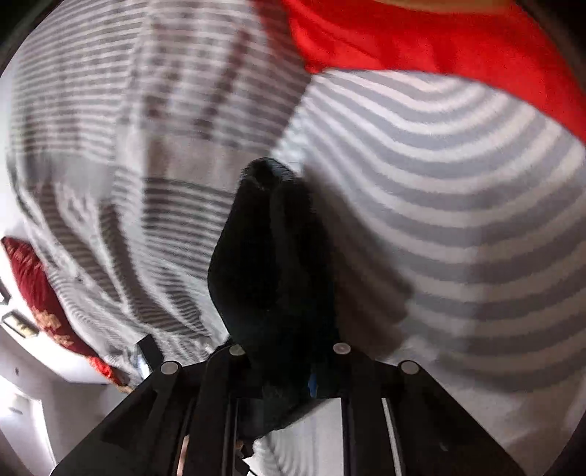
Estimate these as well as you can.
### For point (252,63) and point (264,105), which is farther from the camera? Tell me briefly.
Looks like point (264,105).

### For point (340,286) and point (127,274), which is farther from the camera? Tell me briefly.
Looks like point (127,274).

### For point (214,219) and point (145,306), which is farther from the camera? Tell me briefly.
Looks like point (145,306).

